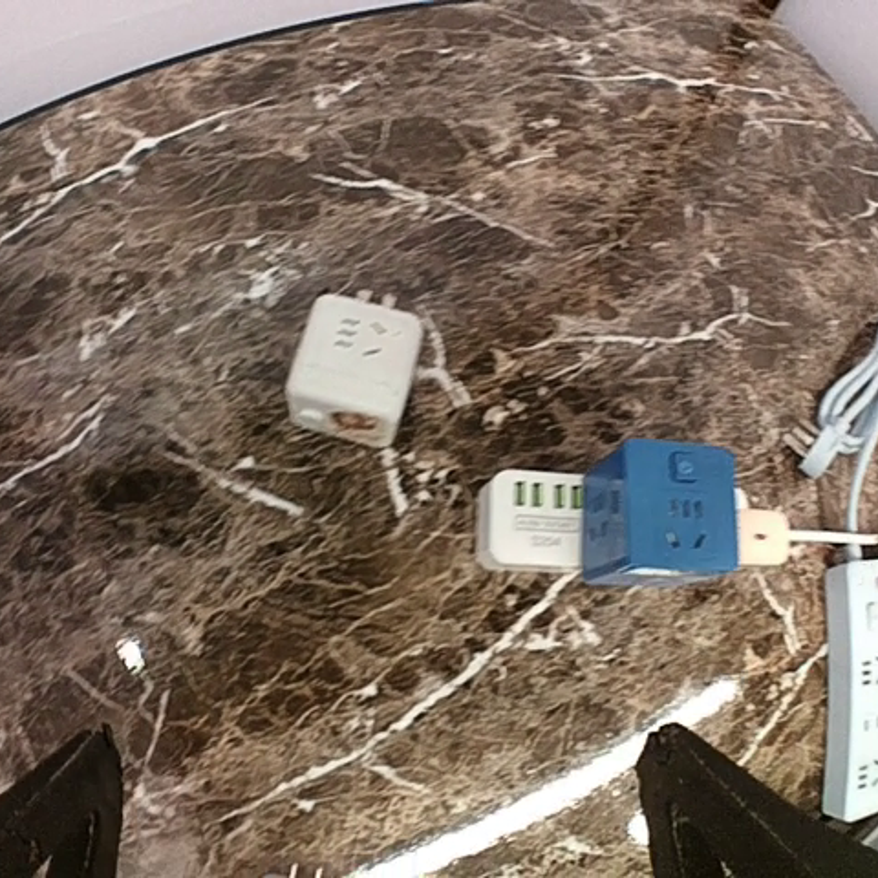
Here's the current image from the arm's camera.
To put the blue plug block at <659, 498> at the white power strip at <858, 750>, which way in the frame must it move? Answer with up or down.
down
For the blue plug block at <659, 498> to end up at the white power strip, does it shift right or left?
right
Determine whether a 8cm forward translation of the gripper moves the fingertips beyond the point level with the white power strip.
no
